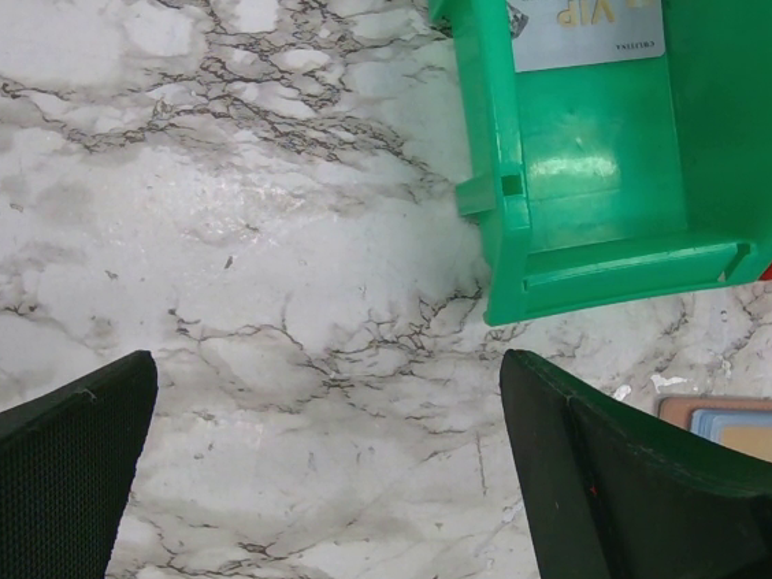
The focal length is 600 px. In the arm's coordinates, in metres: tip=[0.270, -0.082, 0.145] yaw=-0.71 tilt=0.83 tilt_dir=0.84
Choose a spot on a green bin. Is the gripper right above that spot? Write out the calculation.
Green bin: pixel (656, 171)
Where the gripper would land: (333, 316)
Error right in the picture ≈ 0.153 m
Error up in the picture ≈ 0.069 m
Picture right, in the arm's axes = (cos(yaw), sin(yaw)) = (cos(-0.71), sin(-0.71)) = (0.758, -0.652)
Picture up, in the arm's axes = (-sin(yaw), cos(yaw)) = (0.652, 0.758)
Move = error right × picture right + error up × picture up = 0.153 × (0.758, -0.652) + 0.069 × (0.652, 0.758) = (0.161, -0.047) m
Goal = tip + move = (0.270, -0.082) + (0.161, -0.047) = (0.431, -0.129) m
Length of the move = √(0.161² + (-0.047)²) = 0.168 m
Lined up (within 0.02 m)? 0.168 ≥ 0.02, so no
